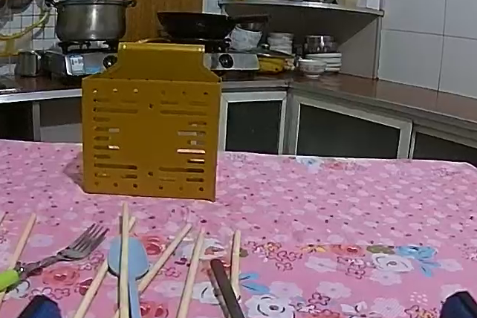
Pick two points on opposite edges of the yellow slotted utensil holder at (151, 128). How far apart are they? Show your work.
Physical span ≈ 15.2 cm
Opposite edges: (81, 116), (220, 123)
Apparent span = √((220 - 81)² + (123 - 116)²) = 139 px
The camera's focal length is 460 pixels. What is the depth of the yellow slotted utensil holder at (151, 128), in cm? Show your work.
Depth = focal length · physical span / apparent span = 460 · 15.2 / 139 = 50.3 cm
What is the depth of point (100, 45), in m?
1.43
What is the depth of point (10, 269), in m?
0.30
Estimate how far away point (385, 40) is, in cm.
196.4
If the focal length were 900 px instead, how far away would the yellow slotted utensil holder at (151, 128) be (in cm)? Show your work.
Depth = focal length · physical span / apparent span = 900 · 15.2 / 139 = 98.4 cm
